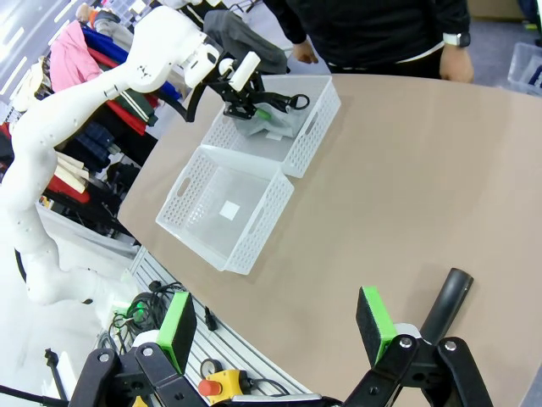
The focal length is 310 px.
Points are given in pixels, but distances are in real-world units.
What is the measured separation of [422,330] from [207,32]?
8.290 feet

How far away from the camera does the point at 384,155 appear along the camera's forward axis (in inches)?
20.08

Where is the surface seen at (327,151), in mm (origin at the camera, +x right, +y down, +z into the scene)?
(109, -114, 590)

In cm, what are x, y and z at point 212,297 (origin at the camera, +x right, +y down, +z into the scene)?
(-12.0, 17.8, 60.1)

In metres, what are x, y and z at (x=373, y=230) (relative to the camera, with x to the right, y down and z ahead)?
(0.160, 0.033, 0.468)

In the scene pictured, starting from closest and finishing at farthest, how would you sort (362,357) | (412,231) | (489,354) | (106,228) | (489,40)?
(489,354) → (362,357) → (412,231) → (489,40) → (106,228)

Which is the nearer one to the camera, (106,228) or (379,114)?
(379,114)

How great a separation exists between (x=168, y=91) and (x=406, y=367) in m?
2.09

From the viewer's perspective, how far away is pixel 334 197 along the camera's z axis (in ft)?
1.76

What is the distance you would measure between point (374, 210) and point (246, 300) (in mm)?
278

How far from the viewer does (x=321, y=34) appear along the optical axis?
0.67 metres

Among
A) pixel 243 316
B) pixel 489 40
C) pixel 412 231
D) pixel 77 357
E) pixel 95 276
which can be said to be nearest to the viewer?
pixel 412 231

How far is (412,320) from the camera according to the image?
0.38 metres

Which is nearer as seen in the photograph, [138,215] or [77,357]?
[138,215]

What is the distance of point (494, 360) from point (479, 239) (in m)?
0.17

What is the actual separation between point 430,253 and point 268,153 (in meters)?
0.41

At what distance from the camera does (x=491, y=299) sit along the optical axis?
0.32 metres

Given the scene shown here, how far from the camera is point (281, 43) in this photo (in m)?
2.67

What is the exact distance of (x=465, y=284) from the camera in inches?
12.62

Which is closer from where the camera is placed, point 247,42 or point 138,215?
point 138,215

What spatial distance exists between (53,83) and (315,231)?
1.80m

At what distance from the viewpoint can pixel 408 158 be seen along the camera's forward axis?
481mm

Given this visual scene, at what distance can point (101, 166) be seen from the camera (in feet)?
6.15
